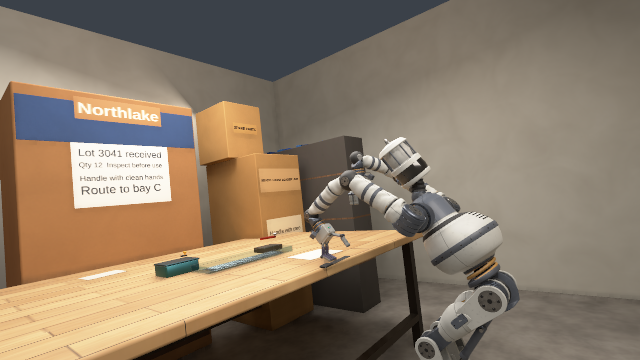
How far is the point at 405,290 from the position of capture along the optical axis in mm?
3250

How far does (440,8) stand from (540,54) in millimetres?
1080

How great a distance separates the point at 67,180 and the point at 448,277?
330.3 centimetres

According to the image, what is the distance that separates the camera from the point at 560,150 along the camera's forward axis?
8.837 feet

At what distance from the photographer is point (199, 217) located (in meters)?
2.516

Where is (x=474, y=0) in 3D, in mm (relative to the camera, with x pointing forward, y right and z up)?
(3081, 1481, 1720)

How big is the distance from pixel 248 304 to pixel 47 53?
3.187 meters

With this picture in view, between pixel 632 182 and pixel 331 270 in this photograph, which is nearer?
pixel 331 270

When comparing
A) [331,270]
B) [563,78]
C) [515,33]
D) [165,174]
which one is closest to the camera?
[331,270]

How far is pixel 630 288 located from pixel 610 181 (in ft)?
2.698

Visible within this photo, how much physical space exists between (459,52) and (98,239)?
3.411 metres

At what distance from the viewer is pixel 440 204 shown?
1.310 m

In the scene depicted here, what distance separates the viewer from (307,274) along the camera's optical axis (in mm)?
1222

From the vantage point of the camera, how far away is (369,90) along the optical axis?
3.835 m

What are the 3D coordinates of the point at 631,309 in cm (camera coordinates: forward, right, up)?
(227.8, 220.7, -91.8)

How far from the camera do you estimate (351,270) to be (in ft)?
9.268

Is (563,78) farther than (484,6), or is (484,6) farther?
(484,6)

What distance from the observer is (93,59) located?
307.6 centimetres

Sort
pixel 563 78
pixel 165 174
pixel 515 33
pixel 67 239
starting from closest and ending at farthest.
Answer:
pixel 67 239
pixel 165 174
pixel 563 78
pixel 515 33

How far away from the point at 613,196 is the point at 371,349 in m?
2.301

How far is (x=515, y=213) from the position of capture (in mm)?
2913

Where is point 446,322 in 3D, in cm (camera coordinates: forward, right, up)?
(122.8, 48.3, -54.4)
